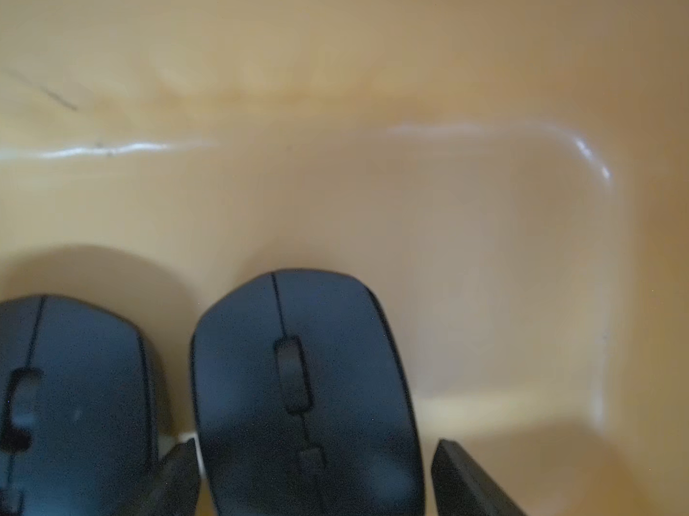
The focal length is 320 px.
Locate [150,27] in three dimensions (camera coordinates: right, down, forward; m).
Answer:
(-0.051, -0.057, 0.082)

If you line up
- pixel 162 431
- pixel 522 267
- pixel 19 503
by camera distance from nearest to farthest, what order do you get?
pixel 19 503, pixel 162 431, pixel 522 267

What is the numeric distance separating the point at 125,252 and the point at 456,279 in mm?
105

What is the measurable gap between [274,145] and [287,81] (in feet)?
0.056

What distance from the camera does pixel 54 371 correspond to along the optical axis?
0.076 m

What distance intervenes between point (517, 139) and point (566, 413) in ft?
0.318

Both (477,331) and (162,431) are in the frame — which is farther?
(477,331)

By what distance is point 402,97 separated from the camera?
0.099 metres

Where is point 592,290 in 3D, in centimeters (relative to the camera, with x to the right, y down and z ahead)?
(8.8, 1.1, 12.3)

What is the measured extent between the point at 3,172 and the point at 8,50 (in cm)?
2.9

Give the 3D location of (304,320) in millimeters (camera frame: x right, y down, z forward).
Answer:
(-11, 16, 87)

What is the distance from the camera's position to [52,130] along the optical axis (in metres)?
0.082

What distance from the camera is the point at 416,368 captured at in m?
0.114

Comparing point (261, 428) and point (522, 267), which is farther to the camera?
point (522, 267)

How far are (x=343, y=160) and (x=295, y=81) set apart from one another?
0.082 ft

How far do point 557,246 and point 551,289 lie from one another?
14 millimetres

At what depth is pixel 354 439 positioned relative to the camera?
0.270ft

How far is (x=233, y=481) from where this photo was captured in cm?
7.8

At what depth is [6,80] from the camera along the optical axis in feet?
0.255

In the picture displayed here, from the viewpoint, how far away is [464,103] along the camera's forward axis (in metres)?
0.103

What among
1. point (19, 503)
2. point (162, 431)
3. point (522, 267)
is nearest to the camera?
point (19, 503)

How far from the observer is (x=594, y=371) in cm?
12.9

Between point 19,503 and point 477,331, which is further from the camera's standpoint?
point 477,331
